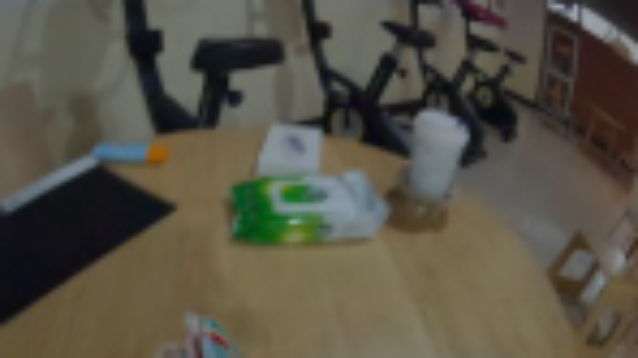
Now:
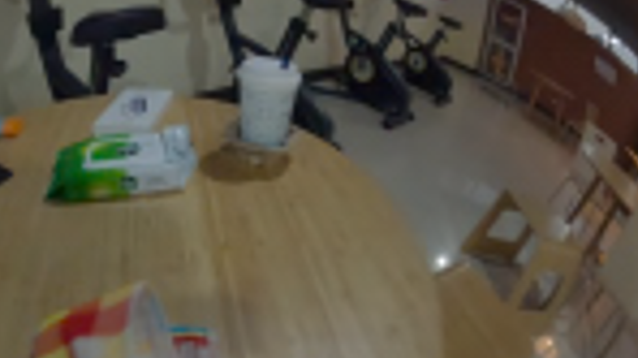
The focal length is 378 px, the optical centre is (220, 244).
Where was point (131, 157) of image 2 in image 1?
[321, 203]
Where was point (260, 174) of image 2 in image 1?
[430, 225]
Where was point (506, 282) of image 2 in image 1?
[576, 321]
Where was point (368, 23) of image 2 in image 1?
[439, 57]
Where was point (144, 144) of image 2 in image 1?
[329, 189]
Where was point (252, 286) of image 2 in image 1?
[455, 336]
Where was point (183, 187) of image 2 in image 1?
[371, 236]
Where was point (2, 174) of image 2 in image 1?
[162, 207]
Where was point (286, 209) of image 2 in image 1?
[460, 261]
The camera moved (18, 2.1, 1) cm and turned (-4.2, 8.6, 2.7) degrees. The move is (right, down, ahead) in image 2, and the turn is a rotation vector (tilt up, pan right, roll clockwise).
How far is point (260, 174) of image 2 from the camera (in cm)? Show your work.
In image 1: (430, 225)
Lens distortion: too large to triangulate
Estimated depth ≈ 54.9 cm
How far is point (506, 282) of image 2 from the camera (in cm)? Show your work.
In image 1: (576, 321)
Lens distortion: too large to triangulate
Estimated depth ≈ 150.7 cm
